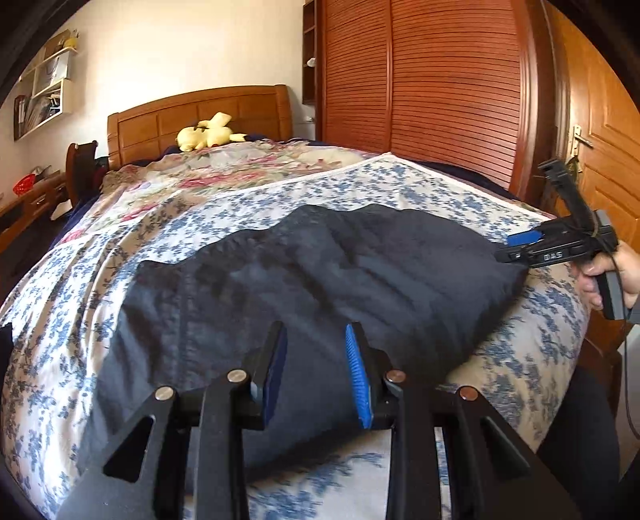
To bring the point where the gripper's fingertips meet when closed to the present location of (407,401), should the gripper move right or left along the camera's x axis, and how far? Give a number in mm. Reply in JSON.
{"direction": "right", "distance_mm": 27}

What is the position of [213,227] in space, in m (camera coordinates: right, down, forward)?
(-0.221, -0.083, 0.483)

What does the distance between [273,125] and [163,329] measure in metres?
1.89

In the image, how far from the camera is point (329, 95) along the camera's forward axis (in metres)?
1.38

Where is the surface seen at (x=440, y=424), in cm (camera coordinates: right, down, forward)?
(4.0, 5.1, 6.0)

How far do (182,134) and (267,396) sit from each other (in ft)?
5.69

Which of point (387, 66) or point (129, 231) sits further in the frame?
point (387, 66)

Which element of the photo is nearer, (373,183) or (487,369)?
(487,369)

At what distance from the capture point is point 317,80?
135.9 cm

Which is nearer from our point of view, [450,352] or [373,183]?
[450,352]

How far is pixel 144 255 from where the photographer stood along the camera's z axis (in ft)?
1.27

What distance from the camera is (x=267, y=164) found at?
1031 mm

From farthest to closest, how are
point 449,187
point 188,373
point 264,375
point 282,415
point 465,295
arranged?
point 449,187 → point 465,295 → point 188,373 → point 282,415 → point 264,375

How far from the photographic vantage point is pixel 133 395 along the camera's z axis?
13.7cm

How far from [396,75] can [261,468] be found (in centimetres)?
134.7

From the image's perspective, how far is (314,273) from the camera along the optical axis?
0.885 feet

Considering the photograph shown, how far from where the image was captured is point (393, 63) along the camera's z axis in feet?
2.77

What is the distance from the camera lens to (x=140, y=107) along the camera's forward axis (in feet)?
3.71

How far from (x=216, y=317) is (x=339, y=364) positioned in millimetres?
125

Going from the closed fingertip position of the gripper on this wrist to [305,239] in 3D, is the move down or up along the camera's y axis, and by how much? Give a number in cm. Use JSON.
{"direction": "up", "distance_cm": 7.1}

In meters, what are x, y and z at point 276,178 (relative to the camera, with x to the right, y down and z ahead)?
(-0.141, -0.298, 0.793)

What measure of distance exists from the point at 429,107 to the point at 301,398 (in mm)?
1124

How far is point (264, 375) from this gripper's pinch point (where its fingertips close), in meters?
0.06

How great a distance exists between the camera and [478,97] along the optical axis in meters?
0.59

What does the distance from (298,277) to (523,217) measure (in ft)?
1.85

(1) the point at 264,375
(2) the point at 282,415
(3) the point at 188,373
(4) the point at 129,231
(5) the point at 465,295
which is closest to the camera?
(1) the point at 264,375

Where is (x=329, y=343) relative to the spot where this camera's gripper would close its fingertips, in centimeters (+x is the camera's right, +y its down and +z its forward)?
(1.0, 2.5, 5.3)
